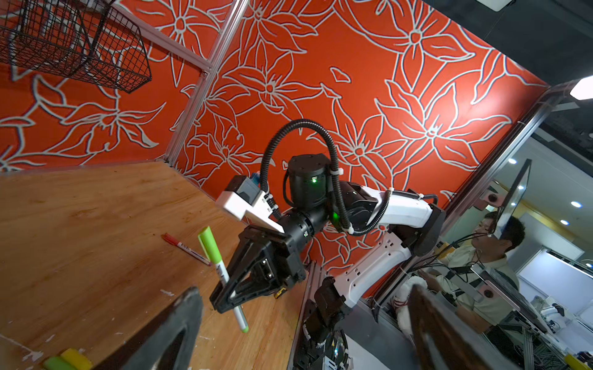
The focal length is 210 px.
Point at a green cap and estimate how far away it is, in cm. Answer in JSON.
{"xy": [207, 244], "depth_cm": 23.6}
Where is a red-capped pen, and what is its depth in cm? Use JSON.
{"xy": [170, 239], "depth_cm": 53.6}
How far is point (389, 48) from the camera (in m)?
0.704
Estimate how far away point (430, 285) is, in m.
1.206
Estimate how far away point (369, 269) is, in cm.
49.6
